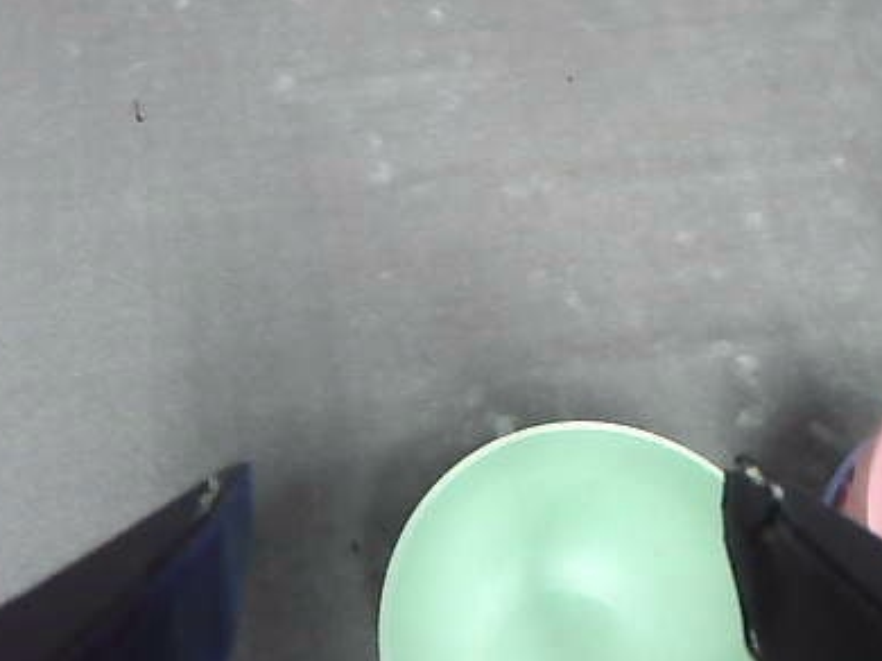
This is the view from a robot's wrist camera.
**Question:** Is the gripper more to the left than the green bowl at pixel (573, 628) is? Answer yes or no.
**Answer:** Yes

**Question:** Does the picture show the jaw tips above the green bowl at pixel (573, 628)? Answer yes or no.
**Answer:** Yes

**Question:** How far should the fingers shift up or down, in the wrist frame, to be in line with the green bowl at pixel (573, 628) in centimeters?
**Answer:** 19.8 centimetres down

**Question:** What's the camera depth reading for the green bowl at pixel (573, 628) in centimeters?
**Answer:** 40.8 centimetres

